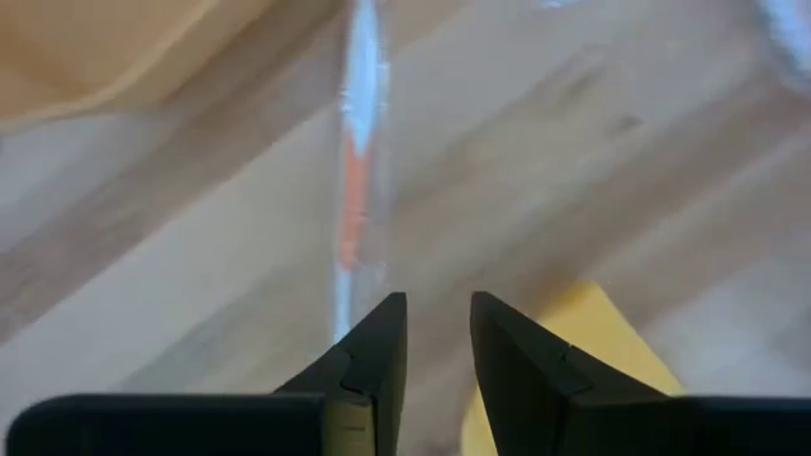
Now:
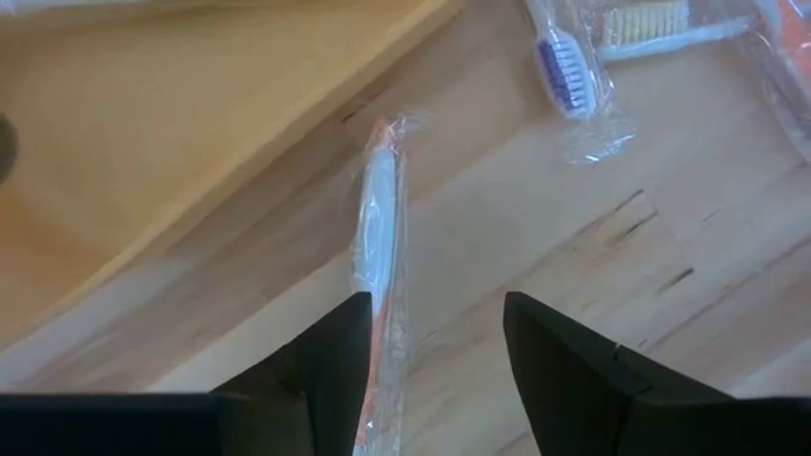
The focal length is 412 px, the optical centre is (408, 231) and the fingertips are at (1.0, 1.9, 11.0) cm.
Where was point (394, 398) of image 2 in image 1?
[379, 233]
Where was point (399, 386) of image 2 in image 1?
[383, 222]
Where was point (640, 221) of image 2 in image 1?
[589, 75]
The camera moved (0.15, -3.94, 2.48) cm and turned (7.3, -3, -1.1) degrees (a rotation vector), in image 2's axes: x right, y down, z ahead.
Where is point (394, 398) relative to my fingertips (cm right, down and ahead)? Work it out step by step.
Match in image 1: (379, 233)
Lens distortion: small
With the camera's turn undone = (379, 233) rotated by (-7.3, 3, 1.1) degrees = (400, 285)
Shift in y = 285 − 398 = -113 px
Pixels from centre = 285 − 231 = 54 px
Depth = (focal length × move down − pixels from centre × move ahead) ÷ shift = (412 × (-3.94) − 54 × 2.48) ÷ (-113) = (-1623.28 − 133.92) ÷ (-113) = -1757.2 ÷ (-113) = 15.6 cm
Right of the camera = (x − centre x) × depth ÷ focal length = (394 − 408) × 15.6 ÷ 412 = -0.5 cm
Down from the camera = (y − centre y) × depth ÷ focal length = (398 − 231) × 15.6 ÷ 412 = 6.3 cm
Offset = (right, down, depth) − fingertips = (-0.5, 6.3, 15.6) − (1.0, 1.9, 11.0) = (-1.5, 4.4, 4.6) cm
Would closing now pinch that exact spot? no
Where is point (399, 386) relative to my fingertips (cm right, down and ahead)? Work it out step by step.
Match in image 1: (383, 222)
Lens distortion: small
With the camera's turn undone = (383, 222) rotated by (-7.3, 3, 1.1) degrees = (404, 274)
Shift in y = 274 − 386 = -112 px
Pixels from centre = 274 − 231 = 43 px
Depth = (focal length × move down − pixels from centre × move ahead) ÷ shift = (412 × (-3.94) − 43 × 2.48) ÷ (-112) = (-1623.28 − 106.64) ÷ (-112) = -1729.92 ÷ (-112) = 15.4 cm
Right of the camera = (x − centre x) × depth ÷ focal length = (399 − 408) × 15.4 ÷ 412 = -0.3 cm
Down from the camera = (y − centre y) × depth ÷ focal length = (386 − 231) × 15.4 ÷ 412 = 5.8 cm
Offset = (right, down, depth) − fingertips = (-0.3, 5.8, 15.4) − (1.0, 1.9, 11.0) = (-1.3, 3.9, 4.4) cm
Would closing now pinch that exact spot? no
